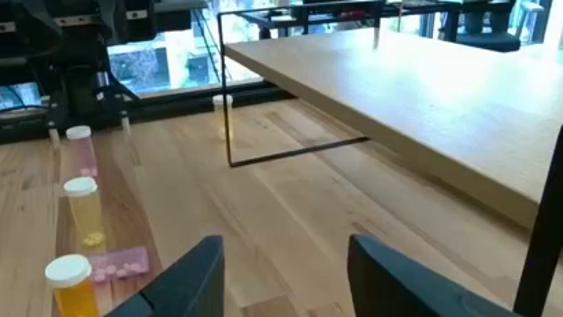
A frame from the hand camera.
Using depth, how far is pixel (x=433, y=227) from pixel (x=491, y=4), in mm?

3034 millimetres

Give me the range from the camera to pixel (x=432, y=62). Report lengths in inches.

14.6 inches

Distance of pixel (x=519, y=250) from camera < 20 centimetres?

no

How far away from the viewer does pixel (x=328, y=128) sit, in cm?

65.5 centimetres

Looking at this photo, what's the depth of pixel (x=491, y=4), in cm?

299.2 centimetres

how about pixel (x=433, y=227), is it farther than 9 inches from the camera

yes

